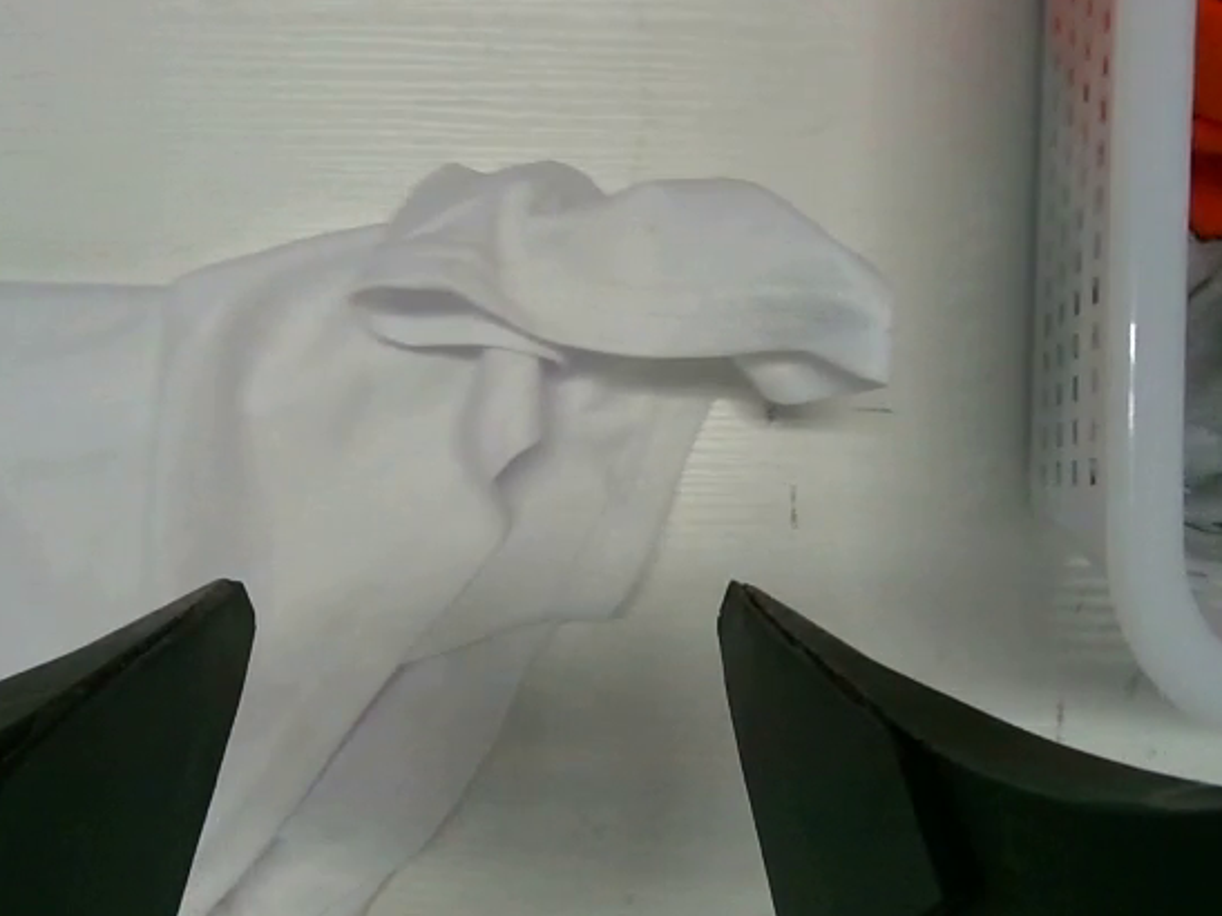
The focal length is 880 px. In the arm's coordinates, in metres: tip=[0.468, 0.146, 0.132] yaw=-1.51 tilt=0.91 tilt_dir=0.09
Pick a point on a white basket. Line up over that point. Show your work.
White basket: at (1118, 41)
Where the gripper would land: (518, 569)
Offset right in the image ≈ 0.120 m
Offset up in the image ≈ 0.107 m
Image right, in the arm's axes = (cos(yaw), sin(yaw)) = (cos(-1.51), sin(-1.51)) = (0.061, -0.998)
Image up, in the arm's axes = (-sin(yaw), cos(yaw)) = (0.998, 0.061)
Move = offset right · image right + offset up · image up = 0.120 · (0.061, -0.998) + 0.107 · (0.998, 0.061) = (0.114, -0.113) m
Goal = tip + move = (0.468, 0.146) + (0.114, -0.113) = (0.582, 0.033) m
Distance to move = √(0.114² + (-0.113)²) = 0.161 m
Lined up to begin with (within 0.02 m)? 0.161 ≥ 0.02, so no
